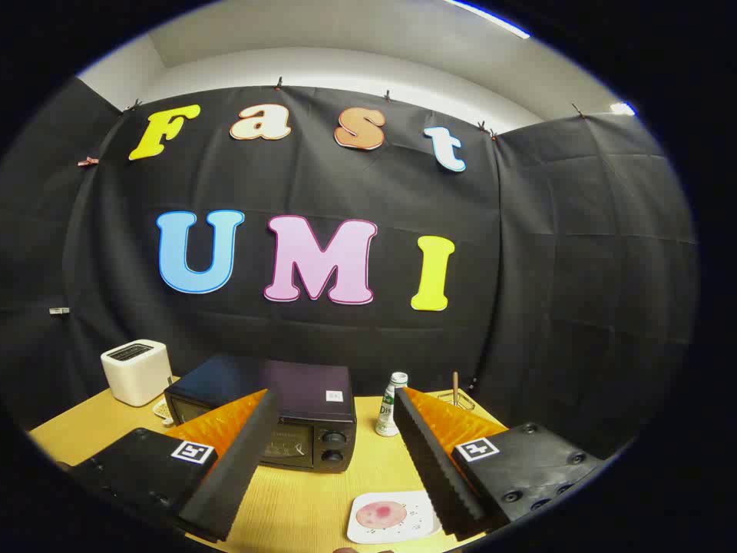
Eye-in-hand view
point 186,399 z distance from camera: 282 mm
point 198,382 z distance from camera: 343 mm
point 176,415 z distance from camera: 278 mm
